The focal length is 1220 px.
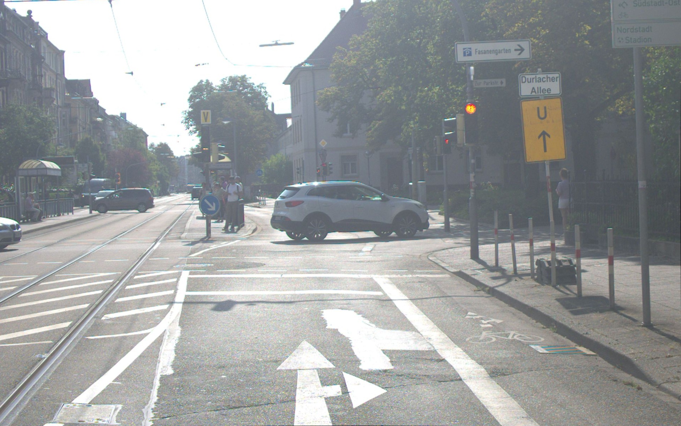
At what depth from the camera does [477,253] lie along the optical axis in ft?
84.9

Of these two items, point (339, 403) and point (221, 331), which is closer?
point (339, 403)

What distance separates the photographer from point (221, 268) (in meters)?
22.1

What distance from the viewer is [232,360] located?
10.9 m

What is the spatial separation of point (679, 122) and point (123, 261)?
11.6 metres

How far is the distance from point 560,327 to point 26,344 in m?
5.71

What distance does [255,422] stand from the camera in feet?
26.8

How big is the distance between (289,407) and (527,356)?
3.26m

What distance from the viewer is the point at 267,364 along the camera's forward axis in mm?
10654

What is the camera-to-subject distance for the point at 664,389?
9.53 metres

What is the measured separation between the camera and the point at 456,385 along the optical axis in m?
9.63

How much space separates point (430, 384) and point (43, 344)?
430 cm

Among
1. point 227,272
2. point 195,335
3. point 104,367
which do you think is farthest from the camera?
point 227,272

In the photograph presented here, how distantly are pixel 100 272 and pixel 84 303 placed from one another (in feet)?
19.5

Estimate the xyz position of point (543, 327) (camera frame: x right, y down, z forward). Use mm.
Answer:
(2299, 1323, 13634)

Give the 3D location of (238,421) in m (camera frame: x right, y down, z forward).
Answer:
(-0.66, 1.41, 8.09)

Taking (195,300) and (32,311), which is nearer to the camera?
(32,311)

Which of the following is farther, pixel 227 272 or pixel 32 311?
pixel 227 272

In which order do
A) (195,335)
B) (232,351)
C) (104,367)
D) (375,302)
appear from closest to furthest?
(104,367) → (232,351) → (195,335) → (375,302)

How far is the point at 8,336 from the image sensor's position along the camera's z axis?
12483mm

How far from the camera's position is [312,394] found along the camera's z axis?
29.9ft

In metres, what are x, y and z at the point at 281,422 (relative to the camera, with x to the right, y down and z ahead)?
(-0.38, 1.42, 8.12)

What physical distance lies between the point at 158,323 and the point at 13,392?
180 inches
